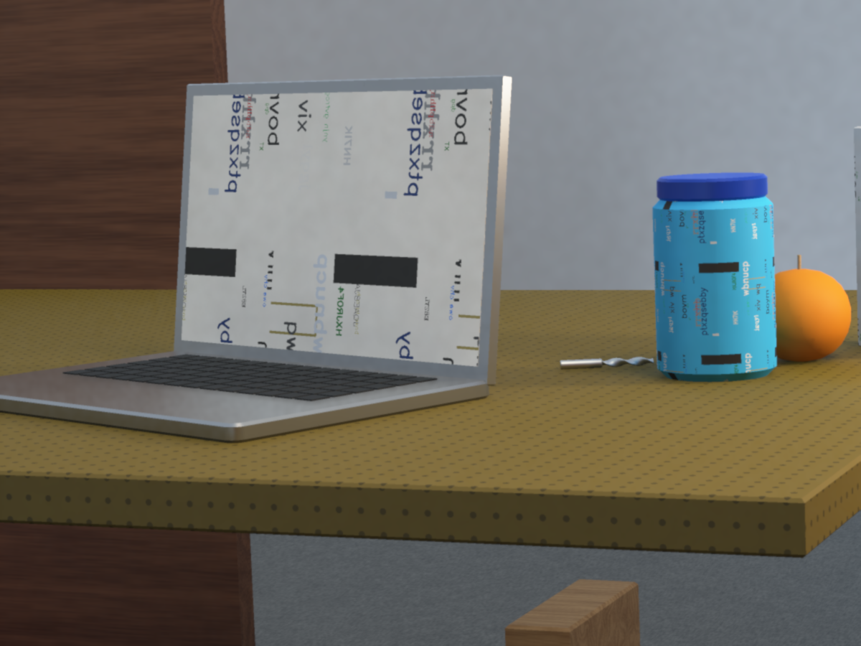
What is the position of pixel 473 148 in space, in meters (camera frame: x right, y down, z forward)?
(0.029, -0.115, 1.609)

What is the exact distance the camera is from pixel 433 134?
1637 millimetres

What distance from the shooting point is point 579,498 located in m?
1.252

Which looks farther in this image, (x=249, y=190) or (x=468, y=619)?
(x=468, y=619)

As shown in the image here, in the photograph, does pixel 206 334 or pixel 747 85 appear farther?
pixel 747 85

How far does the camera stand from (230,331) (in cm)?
178.2

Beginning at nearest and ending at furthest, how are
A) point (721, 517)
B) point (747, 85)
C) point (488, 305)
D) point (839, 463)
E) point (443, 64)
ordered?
point (721, 517), point (839, 463), point (488, 305), point (443, 64), point (747, 85)

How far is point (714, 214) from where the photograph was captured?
1.614 m

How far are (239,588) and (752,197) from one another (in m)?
1.340

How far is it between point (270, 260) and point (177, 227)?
1069mm

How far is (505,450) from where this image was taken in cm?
138.9

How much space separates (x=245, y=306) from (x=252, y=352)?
34mm

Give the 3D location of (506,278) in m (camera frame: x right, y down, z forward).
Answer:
(0.188, -0.112, 6.086)

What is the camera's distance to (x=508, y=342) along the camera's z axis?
74.69 inches

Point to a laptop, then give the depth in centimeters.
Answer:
(316, 263), 171.7 centimeters

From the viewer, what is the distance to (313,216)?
5.645 ft

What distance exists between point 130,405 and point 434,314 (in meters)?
0.219

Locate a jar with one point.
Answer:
[714, 277]

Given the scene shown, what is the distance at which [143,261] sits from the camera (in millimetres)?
2828
